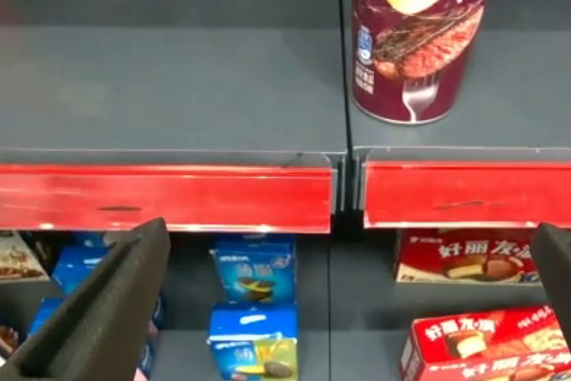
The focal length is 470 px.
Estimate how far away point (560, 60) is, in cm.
33.1
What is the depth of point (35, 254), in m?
0.663
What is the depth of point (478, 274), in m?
0.689
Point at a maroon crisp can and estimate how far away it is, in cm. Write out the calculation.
Location: (416, 48)
Edge pixels: (353, 55), (466, 57)
Size in the image = √((466 - 353)² + (57 - 55)²) = 113 px
Real size ≈ 6.3 cm
Distance from the camera = focal length · real size / size in the image = 470 · 6.3 / 113 = 26.2 cm
